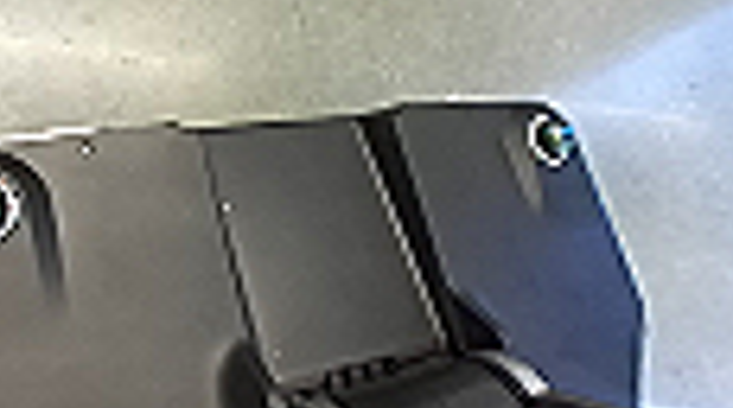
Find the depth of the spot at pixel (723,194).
Around 1.282 m.
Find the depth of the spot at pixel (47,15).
Around 0.741 m.
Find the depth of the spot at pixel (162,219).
Around 0.441 m.
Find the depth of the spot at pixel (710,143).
Around 1.292 m.
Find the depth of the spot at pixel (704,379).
Around 1.161 m.
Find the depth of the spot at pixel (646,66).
Around 1.250 m.
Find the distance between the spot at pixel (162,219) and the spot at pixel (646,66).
Around 1.118 m.
